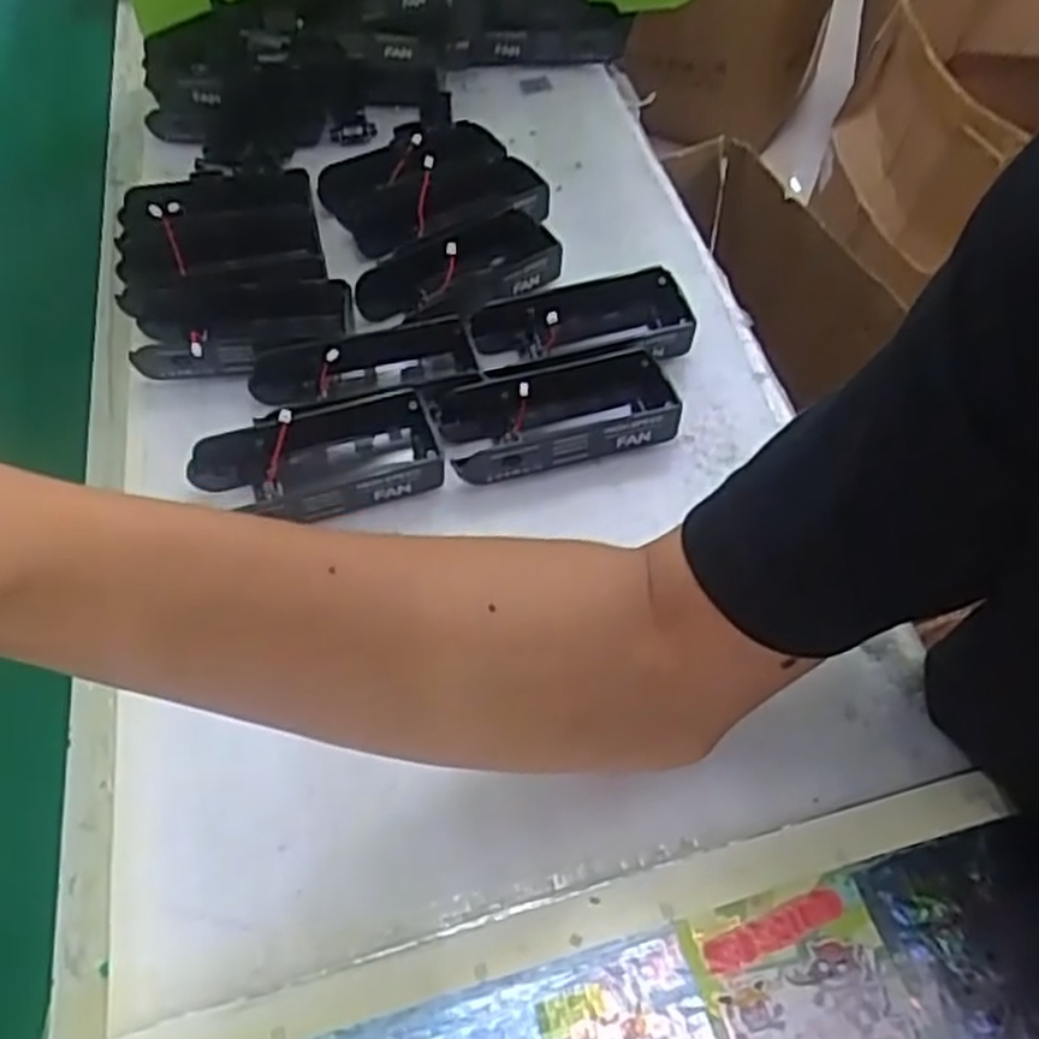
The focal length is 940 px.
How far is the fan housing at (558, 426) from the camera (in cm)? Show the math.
Endpoints: (442, 441), (673, 389)
True size ≈ 11.2 cm
Size in the image = √((673 − 442)² + (441 − 389)²) = 237 px
Depth = focal length × true size ÷ size in the image = 940 × 11.2 ÷ 237 = 44.4 cm
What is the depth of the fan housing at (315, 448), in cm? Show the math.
Endpoints: (189, 483), (432, 422)
True size ≈ 11.3 cm
Size in the image = √((432 − 189)² + (483 − 422)²) = 251 px
Depth = focal length × true size ÷ size in the image = 940 × 11.3 ÷ 251 = 42.3 cm
